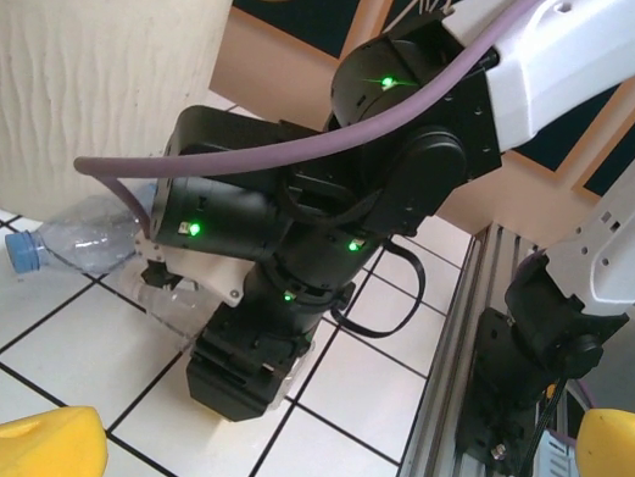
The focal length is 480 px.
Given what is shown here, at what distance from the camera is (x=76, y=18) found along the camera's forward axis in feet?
1.08

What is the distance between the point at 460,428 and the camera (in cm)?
41.8

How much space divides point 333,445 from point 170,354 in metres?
0.15

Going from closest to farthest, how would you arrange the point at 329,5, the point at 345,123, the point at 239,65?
the point at 345,123, the point at 329,5, the point at 239,65

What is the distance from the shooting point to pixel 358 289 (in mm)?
520

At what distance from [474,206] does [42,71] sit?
1.938ft

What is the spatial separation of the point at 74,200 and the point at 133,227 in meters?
0.06

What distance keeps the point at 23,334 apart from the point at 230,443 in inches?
6.89

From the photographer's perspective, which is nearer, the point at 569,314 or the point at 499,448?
the point at 569,314

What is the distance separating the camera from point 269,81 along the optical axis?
0.77 meters

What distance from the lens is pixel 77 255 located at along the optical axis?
433 mm

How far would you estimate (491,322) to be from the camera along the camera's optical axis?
531mm

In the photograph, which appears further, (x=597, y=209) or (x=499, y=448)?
(x=499, y=448)

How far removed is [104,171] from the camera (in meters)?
0.20

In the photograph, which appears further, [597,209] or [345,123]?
[597,209]

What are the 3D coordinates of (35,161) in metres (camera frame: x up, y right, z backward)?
(0.063, -0.232, -0.405)

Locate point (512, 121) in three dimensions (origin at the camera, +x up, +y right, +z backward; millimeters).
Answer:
(53, 88, -217)

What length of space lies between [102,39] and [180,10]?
5.9cm

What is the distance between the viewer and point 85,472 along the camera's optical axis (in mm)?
88

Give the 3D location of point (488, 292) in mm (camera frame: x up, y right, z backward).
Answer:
(-68, 215, -597)

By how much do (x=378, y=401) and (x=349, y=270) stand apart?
203 millimetres

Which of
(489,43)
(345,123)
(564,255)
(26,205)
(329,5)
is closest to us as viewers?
(489,43)

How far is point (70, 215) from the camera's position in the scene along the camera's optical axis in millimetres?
448
